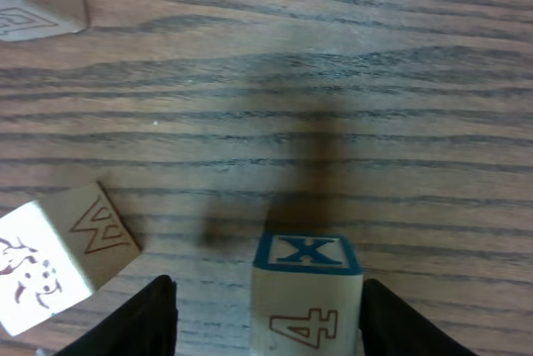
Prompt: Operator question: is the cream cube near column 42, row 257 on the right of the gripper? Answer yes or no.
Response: no

